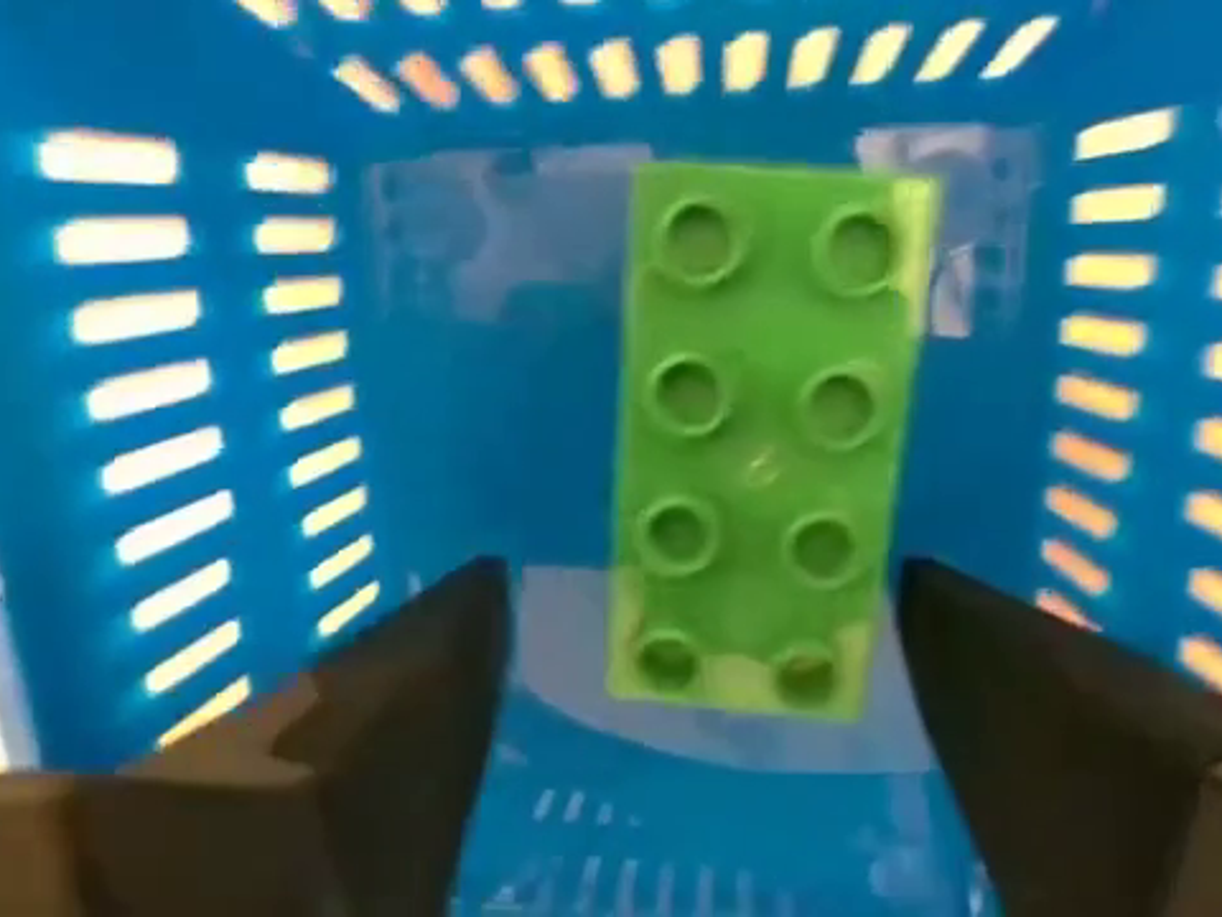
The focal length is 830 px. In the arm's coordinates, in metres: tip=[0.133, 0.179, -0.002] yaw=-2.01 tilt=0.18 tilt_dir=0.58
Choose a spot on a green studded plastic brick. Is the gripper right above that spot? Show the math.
Green studded plastic brick: at (765, 424)
Where the gripper would land: (721, 593)
Gap right in the image ≈ 0.006 m
Gap up in the image ≈ 0.026 m
Image right, in the arm's axes = (cos(yaw), sin(yaw)) = (cos(-2.01), sin(-2.01)) = (-0.425, -0.905)
Image up, in the arm's axes = (-sin(yaw), cos(yaw)) = (0.905, -0.425)
Move = gap right · image right + gap up · image up = 0.006 · (-0.425, -0.905) + 0.026 · (0.905, -0.425) = (0.021, -0.016) m
Goal = tip + move = (0.133, 0.179) + (0.021, -0.016) = (0.154, 0.163) m
Length of the move = √(0.021² + (-0.016)²) = 0.026 m
Lined up (within 0.02 m)? 0.026 ≥ 0.02, so no
